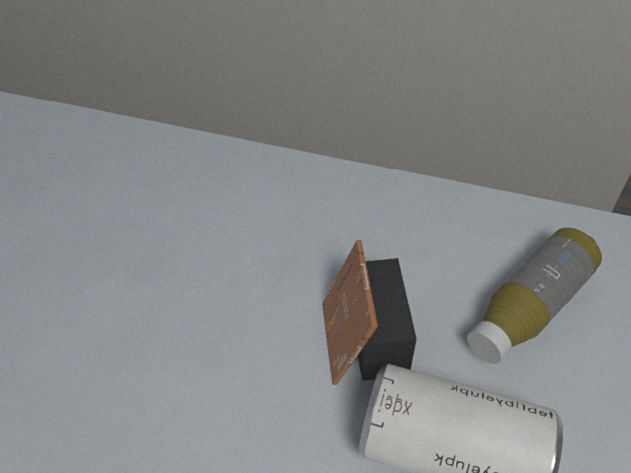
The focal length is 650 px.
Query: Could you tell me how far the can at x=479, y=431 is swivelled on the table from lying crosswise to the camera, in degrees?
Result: 18°
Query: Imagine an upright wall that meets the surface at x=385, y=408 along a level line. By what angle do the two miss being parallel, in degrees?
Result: 70°
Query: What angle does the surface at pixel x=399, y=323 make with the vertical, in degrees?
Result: 90°
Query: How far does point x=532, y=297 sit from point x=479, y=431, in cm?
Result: 13.1 centimeters
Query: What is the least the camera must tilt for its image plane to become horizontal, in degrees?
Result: 40°
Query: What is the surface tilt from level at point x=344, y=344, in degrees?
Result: 71°
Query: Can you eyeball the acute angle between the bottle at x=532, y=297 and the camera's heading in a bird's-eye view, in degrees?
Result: 46°
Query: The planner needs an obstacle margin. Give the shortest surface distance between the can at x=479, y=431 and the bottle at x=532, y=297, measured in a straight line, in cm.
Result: 3.9 centimeters
